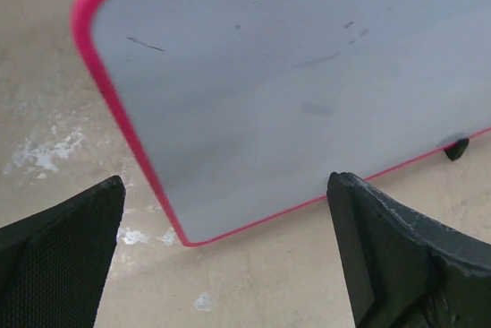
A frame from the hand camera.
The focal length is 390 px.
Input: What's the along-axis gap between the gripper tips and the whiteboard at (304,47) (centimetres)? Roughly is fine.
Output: 6 centimetres
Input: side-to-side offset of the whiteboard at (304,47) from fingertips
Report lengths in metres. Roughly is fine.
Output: right 0.03 metres
